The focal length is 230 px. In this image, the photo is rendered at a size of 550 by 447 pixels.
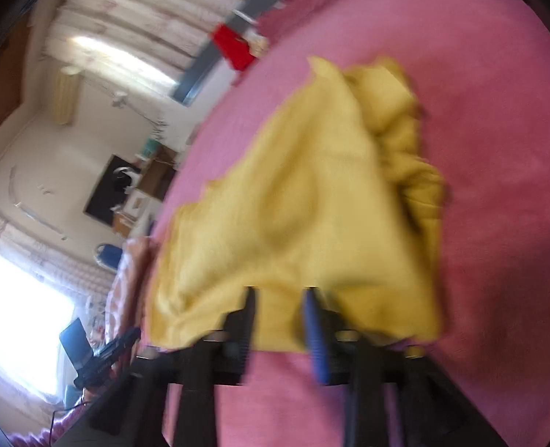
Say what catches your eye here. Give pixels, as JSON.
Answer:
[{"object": "yellow garment", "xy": [297, 220]}]

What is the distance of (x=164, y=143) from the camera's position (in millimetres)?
2052

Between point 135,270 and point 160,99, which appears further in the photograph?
point 160,99

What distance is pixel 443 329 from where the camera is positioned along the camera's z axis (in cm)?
7.6

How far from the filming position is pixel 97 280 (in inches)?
56.93

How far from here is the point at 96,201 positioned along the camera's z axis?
1.768 meters

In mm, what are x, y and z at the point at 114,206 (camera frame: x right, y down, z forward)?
(-1647, -194, 1880)

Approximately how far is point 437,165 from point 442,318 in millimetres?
91

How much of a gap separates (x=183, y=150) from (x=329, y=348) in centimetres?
228.4

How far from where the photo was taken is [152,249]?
1.812 ft

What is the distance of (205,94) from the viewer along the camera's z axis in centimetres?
158.7

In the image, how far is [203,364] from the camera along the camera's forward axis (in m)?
0.060

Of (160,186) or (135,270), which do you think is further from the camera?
(160,186)

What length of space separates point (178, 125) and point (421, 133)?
2197mm

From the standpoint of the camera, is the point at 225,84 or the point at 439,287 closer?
the point at 439,287

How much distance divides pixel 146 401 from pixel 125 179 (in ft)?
7.828

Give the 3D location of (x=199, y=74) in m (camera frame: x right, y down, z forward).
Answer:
(-0.606, -1.199, 1.447)

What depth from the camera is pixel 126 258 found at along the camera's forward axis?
1.721 feet
